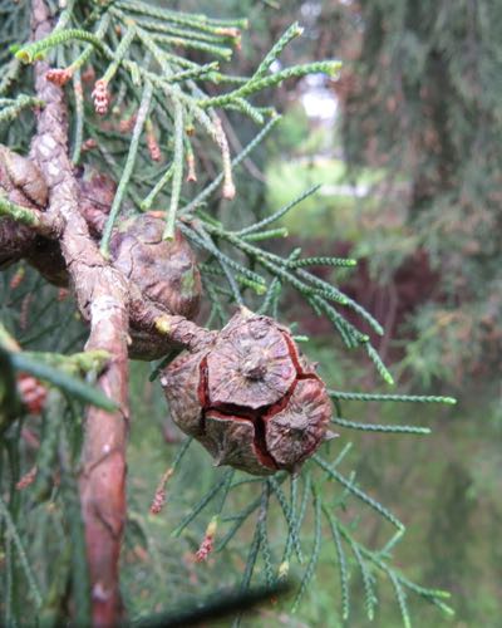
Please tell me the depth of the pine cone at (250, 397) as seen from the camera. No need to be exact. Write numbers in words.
Fifteen centimetres

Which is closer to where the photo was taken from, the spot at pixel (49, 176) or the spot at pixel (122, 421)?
The spot at pixel (122, 421)

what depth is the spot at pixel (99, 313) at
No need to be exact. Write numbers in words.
Fourteen centimetres

